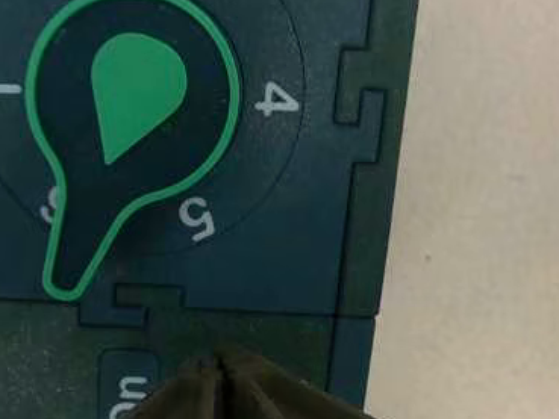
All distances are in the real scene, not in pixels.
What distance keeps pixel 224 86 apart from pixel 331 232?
0.047m

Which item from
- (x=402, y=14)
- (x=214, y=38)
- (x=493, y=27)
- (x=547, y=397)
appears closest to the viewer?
(x=214, y=38)

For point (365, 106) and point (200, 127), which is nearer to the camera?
point (200, 127)

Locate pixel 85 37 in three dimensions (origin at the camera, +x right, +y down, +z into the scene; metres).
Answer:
(-0.037, -0.033, 0.123)

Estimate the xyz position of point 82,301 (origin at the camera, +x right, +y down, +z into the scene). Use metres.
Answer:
(-0.048, 0.022, 0.152)

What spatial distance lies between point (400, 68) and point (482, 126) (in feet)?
0.355

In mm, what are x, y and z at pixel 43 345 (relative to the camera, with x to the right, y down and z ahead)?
(-58, 33, 153)

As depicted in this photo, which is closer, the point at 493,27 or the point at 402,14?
the point at 402,14

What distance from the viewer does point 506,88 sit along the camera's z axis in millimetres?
251

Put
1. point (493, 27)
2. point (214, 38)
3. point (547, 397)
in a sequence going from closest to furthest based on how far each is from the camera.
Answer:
1. point (214, 38)
2. point (493, 27)
3. point (547, 397)

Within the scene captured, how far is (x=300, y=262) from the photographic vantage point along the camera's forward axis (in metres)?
0.158

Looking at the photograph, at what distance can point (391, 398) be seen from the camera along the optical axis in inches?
10.49

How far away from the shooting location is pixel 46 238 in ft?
0.486

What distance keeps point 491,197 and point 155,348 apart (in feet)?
0.497

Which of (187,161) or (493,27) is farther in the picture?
(493,27)

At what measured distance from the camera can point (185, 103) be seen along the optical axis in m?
0.129

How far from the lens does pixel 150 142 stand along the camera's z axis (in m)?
0.129

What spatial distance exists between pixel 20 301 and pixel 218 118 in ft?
0.220

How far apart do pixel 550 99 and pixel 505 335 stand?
0.090 metres

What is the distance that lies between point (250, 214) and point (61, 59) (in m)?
0.055

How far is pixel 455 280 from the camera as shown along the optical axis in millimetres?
261

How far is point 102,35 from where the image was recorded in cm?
12.3

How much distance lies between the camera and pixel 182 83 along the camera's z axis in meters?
0.126
